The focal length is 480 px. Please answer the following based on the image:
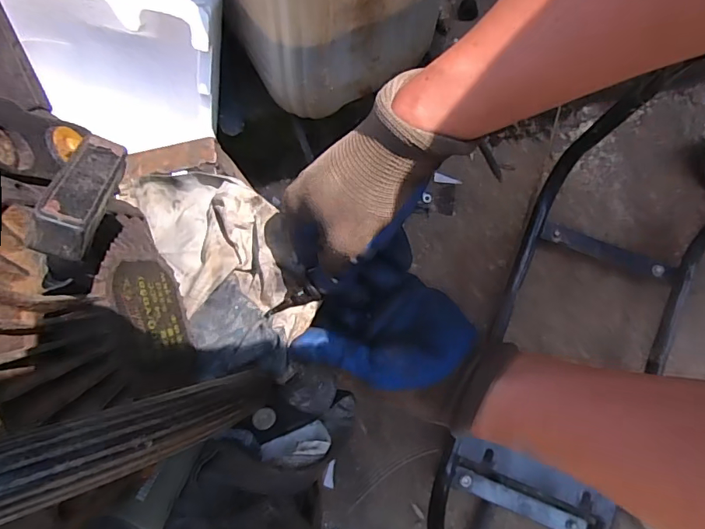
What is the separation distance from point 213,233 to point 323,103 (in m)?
0.305

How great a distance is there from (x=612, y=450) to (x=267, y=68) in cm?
50.9

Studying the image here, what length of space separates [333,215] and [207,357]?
14.7 cm

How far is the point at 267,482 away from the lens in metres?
0.303

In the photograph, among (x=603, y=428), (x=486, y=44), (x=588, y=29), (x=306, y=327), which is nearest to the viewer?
(x=588, y=29)

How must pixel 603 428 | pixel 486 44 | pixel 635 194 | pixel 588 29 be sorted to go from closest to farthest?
pixel 588 29
pixel 486 44
pixel 603 428
pixel 635 194

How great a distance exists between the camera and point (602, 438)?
0.792ft

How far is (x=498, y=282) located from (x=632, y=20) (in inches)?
22.41

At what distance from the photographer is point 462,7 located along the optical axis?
69.0 centimetres

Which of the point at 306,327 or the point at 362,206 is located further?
the point at 306,327

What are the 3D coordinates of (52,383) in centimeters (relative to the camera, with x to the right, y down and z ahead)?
(-13.6, 5.4, 21.7)

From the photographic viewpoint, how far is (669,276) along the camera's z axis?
2.330 feet

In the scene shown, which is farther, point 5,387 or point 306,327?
point 306,327

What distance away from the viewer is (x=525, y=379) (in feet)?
0.928

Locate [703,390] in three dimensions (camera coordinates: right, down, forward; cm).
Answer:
(17.0, 6.1, 23.1)

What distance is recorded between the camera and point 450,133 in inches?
9.67

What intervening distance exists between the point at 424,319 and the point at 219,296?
147 millimetres

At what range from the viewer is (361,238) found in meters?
0.269

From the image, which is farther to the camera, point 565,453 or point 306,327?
point 306,327

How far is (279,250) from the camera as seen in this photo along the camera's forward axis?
0.349m

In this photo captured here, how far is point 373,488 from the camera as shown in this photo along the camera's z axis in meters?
0.696

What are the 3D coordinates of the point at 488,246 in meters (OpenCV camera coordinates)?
(0.213, -0.027, 0.749)

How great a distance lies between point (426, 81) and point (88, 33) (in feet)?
1.626
